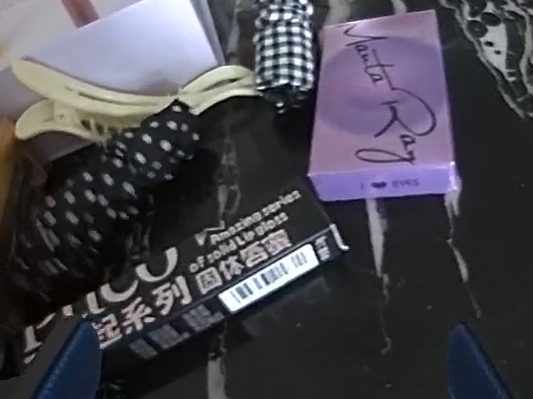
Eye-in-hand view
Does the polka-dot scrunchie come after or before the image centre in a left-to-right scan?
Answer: Before
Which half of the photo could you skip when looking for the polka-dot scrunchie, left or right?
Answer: Right
